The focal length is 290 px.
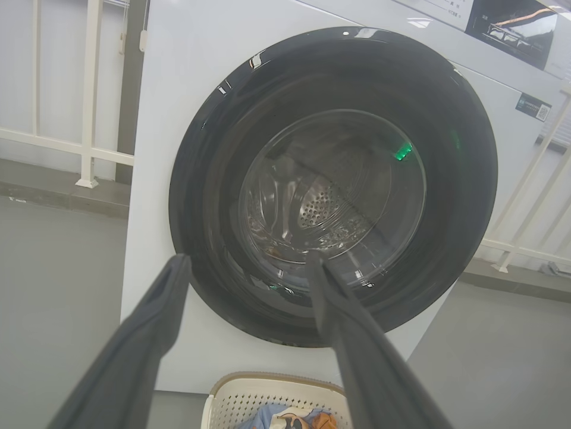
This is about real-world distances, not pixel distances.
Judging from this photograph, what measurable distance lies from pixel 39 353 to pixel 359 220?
679 mm

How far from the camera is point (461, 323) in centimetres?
114.0

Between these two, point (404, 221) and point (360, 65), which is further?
point (404, 221)

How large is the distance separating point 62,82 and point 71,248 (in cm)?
56.8

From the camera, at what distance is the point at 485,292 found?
56.53 inches

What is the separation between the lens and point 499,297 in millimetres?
1425

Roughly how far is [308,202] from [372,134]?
137 millimetres

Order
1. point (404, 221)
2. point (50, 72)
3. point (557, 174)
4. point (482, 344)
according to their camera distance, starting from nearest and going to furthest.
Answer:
point (404, 221)
point (50, 72)
point (482, 344)
point (557, 174)

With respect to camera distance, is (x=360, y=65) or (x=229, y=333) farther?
(x=229, y=333)

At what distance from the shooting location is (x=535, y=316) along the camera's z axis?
133.8cm

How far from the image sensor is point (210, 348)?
0.516 m

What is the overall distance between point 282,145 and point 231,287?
22.4 cm

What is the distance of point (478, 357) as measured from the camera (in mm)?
990

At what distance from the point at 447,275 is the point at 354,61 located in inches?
14.00

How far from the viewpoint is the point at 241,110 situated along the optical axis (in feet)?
1.091

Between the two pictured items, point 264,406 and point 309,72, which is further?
point 264,406

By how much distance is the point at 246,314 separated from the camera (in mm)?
465

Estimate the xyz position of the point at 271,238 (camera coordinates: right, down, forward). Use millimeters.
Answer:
(-24, 39, 485)

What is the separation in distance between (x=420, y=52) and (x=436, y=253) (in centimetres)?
29.2

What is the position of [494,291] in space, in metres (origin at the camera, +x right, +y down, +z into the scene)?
(0.982, 0.363, 1.474)

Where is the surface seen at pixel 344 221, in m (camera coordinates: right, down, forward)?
(0.097, 0.011, 0.507)

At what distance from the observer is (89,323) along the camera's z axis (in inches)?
25.24

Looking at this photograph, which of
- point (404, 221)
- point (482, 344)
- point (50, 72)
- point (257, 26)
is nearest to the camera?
point (257, 26)
